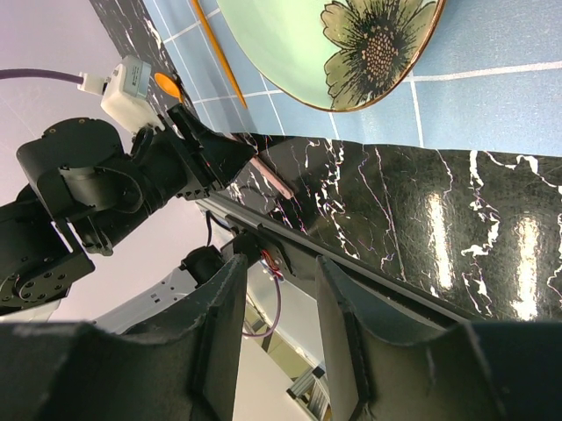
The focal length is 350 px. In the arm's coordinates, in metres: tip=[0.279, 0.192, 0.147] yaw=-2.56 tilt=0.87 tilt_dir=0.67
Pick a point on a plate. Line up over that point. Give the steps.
Plate: at (336, 54)
Where the gripper would land: (457, 124)
Offset right in the picture ≈ -0.089 m
Offset up in the picture ≈ 0.010 m
Picture right, in the arm's axes = (cos(yaw), sin(yaw)) = (cos(-2.56), sin(-2.56)) = (-0.836, -0.549)
Picture up, in the arm's axes = (-sin(yaw), cos(yaw)) = (0.549, -0.836)
Move = offset right × picture right + offset up × picture up = -0.089 × (-0.836, -0.549) + 0.010 × (0.549, -0.836) = (0.080, 0.041) m
Goal = tip + move = (0.279, 0.192) + (0.080, 0.041) = (0.359, 0.233) m
Distance to move = √(0.080² + 0.041²) = 0.090 m
Lined up before the move (within 0.02 m)? 0.090 ≥ 0.02, so no
